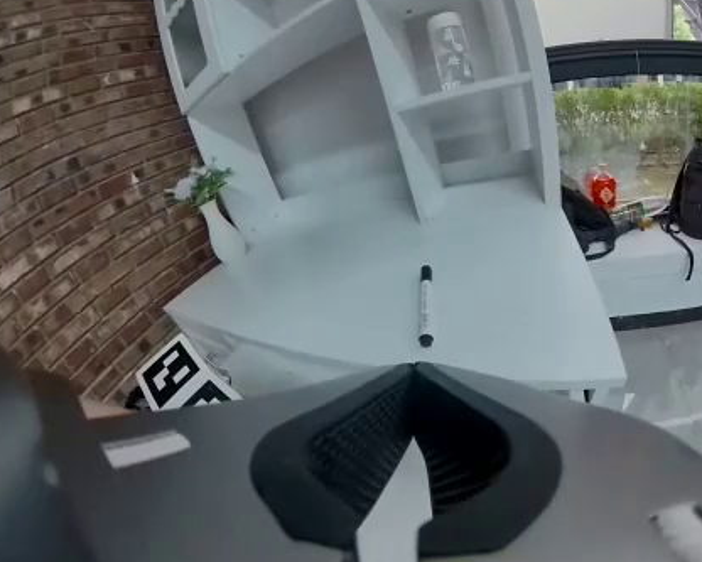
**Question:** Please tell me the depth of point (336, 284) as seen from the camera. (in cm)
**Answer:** 46.3 centimeters

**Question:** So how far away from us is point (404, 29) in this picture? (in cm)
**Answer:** 44.4 centimeters

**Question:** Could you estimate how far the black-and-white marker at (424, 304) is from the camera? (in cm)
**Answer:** 30.7 centimeters

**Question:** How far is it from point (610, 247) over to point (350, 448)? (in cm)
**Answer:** 109.3 centimeters

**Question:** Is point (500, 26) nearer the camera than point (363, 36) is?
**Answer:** yes

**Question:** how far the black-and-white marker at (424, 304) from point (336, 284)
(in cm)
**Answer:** 19.5 centimeters

